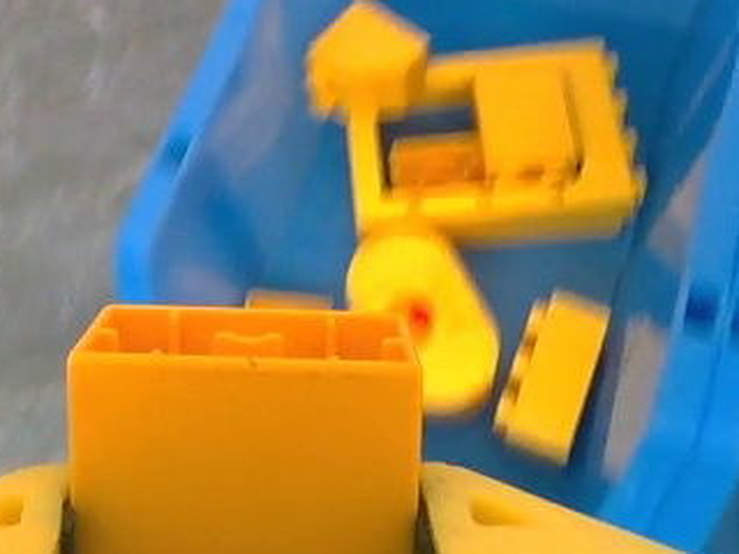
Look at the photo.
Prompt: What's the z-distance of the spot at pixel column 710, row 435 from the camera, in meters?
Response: approximately 0.22 meters

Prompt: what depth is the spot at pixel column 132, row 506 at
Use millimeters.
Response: approximately 82 millimeters

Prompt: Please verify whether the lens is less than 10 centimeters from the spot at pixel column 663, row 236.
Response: nope

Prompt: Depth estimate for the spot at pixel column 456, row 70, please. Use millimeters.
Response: approximately 337 millimeters

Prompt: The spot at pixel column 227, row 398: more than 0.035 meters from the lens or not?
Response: yep

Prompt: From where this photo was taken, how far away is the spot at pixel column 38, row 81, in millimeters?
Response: approximately 390 millimeters

